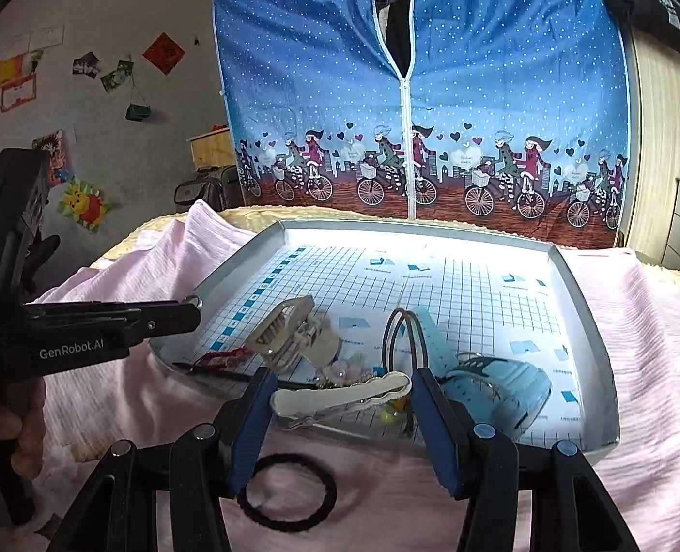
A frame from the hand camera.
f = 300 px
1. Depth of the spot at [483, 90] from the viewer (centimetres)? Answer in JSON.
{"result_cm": 66.7}
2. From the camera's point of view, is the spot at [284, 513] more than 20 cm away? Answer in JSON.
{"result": false}
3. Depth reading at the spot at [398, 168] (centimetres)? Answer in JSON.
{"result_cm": 90.3}
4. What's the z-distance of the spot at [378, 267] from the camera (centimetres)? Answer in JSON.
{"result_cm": 31.7}
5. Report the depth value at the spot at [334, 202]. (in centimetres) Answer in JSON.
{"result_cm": 106.7}
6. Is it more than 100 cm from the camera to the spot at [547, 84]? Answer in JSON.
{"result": false}
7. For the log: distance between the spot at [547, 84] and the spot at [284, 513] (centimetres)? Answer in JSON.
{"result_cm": 102.5}
